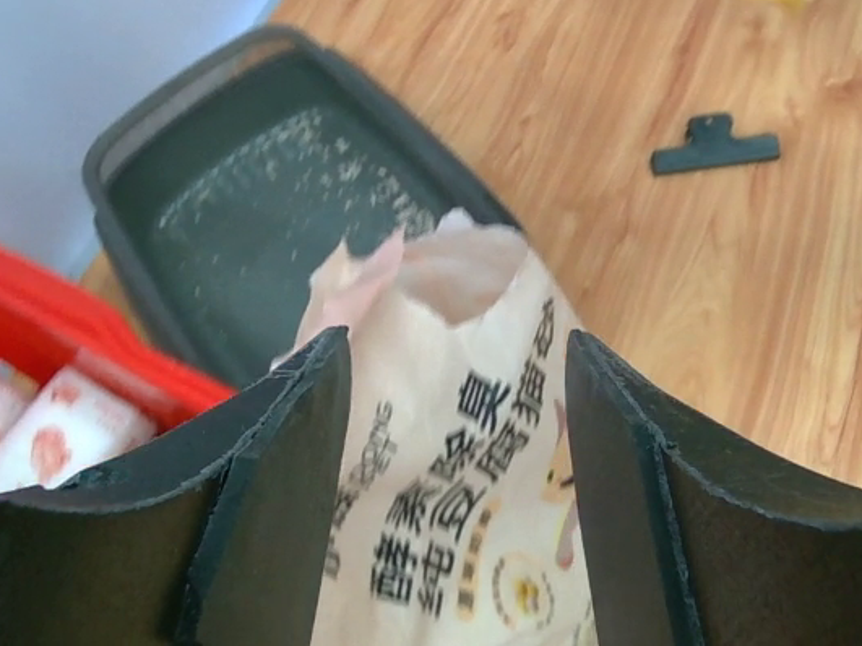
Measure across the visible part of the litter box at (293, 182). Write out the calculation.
Real size ~ 25.5 cm
Edge pixels: (122, 282), (410, 114)
Apparent size = sqrt((410 - 122)**2 + (282 - 114)**2) = 333 px
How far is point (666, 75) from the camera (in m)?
0.63
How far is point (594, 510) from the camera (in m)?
0.11
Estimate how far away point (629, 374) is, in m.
0.12
